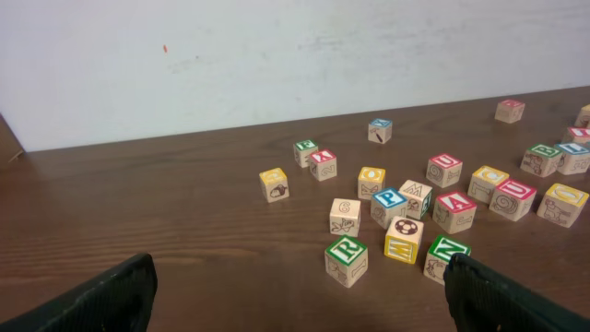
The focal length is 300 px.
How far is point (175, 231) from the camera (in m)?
0.365
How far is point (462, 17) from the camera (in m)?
0.541
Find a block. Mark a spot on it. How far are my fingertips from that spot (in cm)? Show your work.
Where the fingertips would meet: pixel (294, 272), depth ≈ 9.5 cm
Block: pixel (347, 253), depth ≈ 27.1 cm
Ahead = object depth − fingertip depth = 27.1 − 9.5 = 17.6 cm
Right of the fingertips ≈ 4.6 cm
Down from the fingertips ≈ 4.5 cm
Total distance = √(ahead² + right² + down²) = √(17.6² + 4.6² + 4.5²) = 18.7 cm
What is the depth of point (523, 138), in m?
0.470
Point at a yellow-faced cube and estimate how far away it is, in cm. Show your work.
Position in the image: (371, 175)
Opposite edges: (369, 198), (372, 168)
Size in pixels = √((372 − 369)² + (198 − 168)²) = 30 px
True size ≈ 3.8 cm
Distance = focal length × true size / size in pixels = 300 × 3.8 / 30 = 38.0 cm
